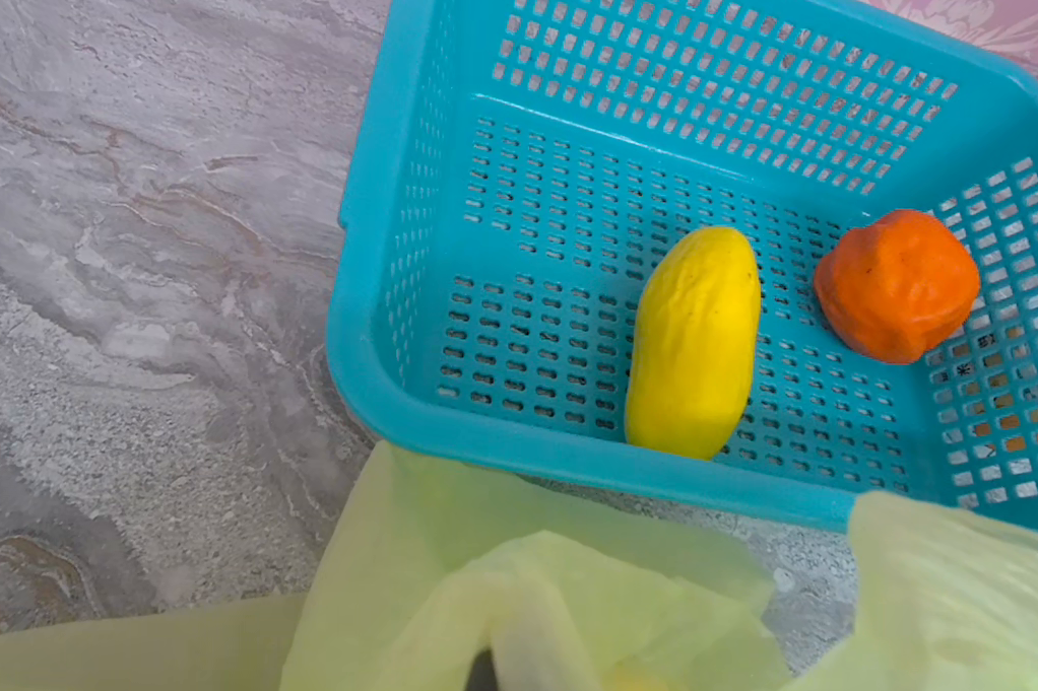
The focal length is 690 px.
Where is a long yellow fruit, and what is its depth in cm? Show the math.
Position in the image: (694, 357)
Opposite edges: (635, 334), (754, 348)
Span in pixels = √((754 − 635)² + (348 − 334)²) = 120 px
Actual span ≈ 5.3 cm
Depth = focal length × actual span ÷ span in pixels = 690 × 5.3 ÷ 120 = 30.5 cm
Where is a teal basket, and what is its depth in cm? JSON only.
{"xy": [626, 90], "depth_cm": 39.3}
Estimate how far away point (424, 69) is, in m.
0.261
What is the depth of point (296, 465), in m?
0.278
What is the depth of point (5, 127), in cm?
30.6
